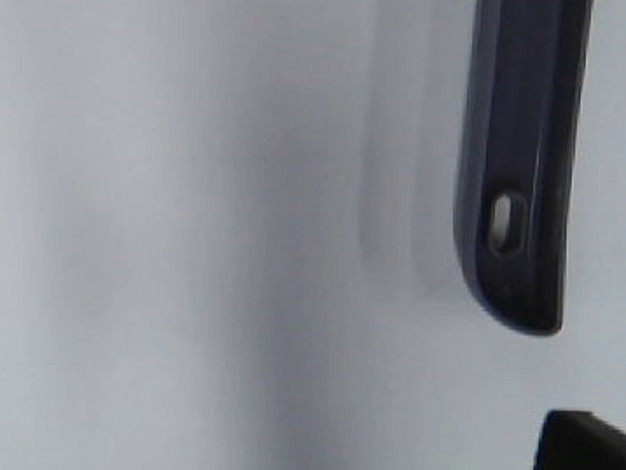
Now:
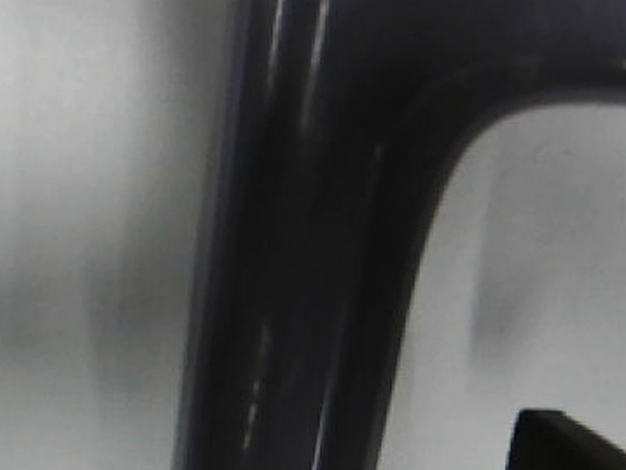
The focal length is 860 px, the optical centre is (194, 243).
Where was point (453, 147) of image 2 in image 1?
out of view
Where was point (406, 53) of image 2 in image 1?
out of view
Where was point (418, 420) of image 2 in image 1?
[601, 55]
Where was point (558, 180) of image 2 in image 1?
out of view
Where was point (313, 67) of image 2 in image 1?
out of view
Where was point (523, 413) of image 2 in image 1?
on the gripper
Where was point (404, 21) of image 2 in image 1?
out of view
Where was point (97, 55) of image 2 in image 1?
out of view
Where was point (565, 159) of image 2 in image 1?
out of view
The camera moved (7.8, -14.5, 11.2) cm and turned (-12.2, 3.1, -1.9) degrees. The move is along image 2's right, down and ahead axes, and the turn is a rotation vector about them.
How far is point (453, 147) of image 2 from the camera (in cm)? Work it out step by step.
In image 1: out of view, so can't triangulate
Estimated depth ≈ 13.7 cm
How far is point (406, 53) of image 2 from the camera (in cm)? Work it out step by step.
In image 1: out of view, so can't triangulate
Estimated depth ≈ 13.1 cm
